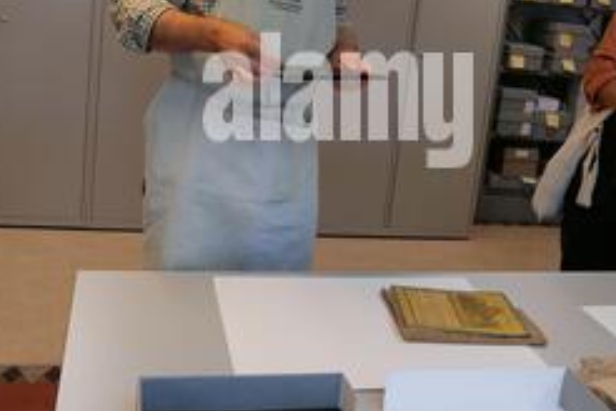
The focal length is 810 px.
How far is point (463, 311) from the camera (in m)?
1.337
